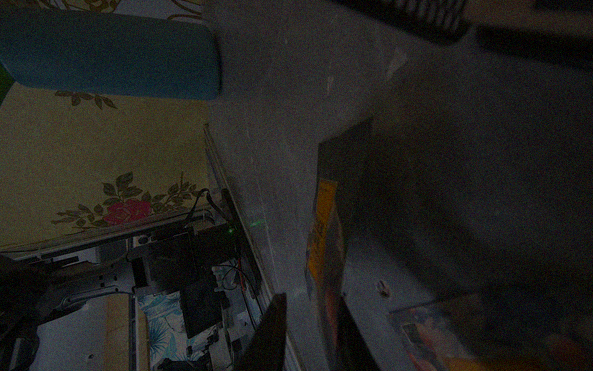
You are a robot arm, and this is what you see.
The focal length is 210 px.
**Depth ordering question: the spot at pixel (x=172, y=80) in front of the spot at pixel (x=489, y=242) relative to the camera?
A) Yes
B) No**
B)

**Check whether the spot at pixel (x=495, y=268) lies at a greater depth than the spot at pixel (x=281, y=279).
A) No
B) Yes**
A)

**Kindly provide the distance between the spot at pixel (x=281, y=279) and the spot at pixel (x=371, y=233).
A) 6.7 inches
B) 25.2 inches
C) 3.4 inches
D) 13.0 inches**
A)

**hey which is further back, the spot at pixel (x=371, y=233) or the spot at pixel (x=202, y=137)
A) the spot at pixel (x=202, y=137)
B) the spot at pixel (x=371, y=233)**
A)

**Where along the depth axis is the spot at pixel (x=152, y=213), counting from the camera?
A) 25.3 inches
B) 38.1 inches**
A)

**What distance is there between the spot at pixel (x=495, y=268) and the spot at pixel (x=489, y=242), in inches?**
0.3 inches

